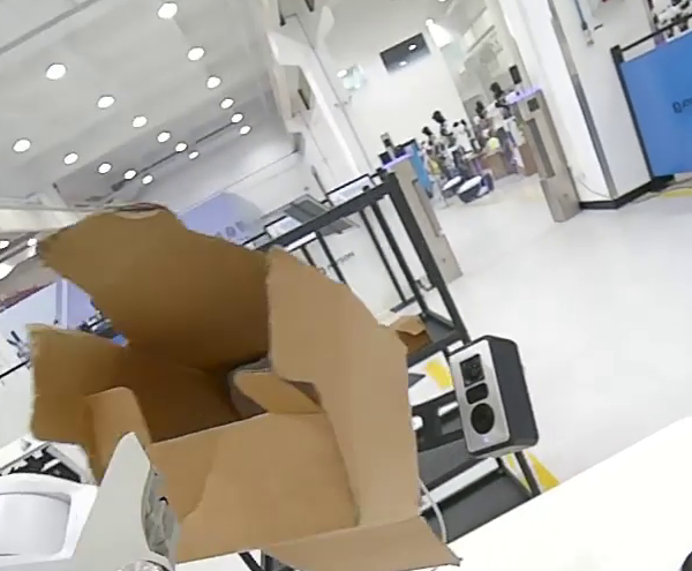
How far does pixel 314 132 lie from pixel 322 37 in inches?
36.55

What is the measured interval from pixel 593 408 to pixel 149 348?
2.094 meters

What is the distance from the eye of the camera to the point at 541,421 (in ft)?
6.955

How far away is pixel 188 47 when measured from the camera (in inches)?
246.25

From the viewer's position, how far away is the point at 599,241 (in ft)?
13.073

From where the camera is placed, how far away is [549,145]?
4860 mm

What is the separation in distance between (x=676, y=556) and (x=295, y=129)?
626.3cm

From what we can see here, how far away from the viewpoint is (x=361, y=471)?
0.167 metres

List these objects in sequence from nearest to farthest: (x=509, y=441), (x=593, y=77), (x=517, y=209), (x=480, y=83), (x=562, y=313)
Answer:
(x=509, y=441) → (x=562, y=313) → (x=593, y=77) → (x=517, y=209) → (x=480, y=83)

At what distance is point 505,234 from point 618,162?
1.351 metres

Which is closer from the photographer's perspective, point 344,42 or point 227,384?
point 227,384

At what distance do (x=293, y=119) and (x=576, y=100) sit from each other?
3070mm

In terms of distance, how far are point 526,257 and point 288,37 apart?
3463mm

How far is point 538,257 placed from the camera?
4342mm

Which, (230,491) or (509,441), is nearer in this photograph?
(230,491)

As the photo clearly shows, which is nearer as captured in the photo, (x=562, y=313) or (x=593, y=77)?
(x=562, y=313)

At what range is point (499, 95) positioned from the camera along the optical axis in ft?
18.847

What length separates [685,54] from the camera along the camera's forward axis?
368.1cm

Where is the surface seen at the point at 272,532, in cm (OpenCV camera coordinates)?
(-2.8, 8.0, 17.0)

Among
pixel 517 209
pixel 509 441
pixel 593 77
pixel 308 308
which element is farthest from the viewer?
pixel 517 209

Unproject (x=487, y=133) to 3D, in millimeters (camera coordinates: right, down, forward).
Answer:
(1314, -1486, 5904)

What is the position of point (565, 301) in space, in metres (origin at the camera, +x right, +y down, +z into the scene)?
(1.217, 0.111, 3.207)

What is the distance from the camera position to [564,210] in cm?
493.3
